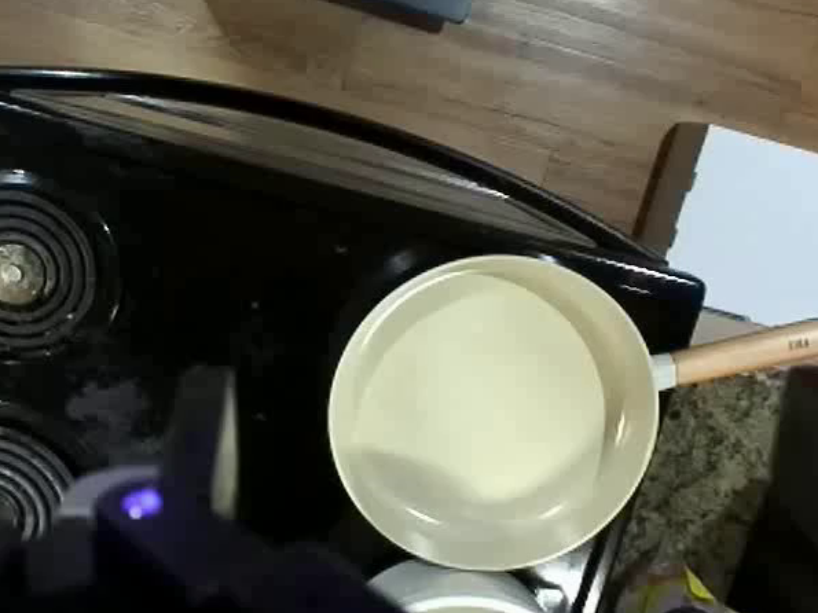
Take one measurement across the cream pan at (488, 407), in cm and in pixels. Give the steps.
Real span ≈ 22.9 cm
Edge pixels: (469, 259), (640, 478)
Apparent span = sqrt((640 - 469)^2 + (478 - 259)^2) = 278 px
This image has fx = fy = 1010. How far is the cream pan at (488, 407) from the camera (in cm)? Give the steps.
Distance = focal length * real span / apparent span = 1010 * 22.9 / 278 = 83.2 cm
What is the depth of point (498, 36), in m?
2.04
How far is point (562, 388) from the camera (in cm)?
83.0
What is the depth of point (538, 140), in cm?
208.7
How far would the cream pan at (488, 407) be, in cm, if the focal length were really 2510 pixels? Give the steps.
Distance = focal length * real span / apparent span = 2510 * 22.9 / 278 = 206.8 cm
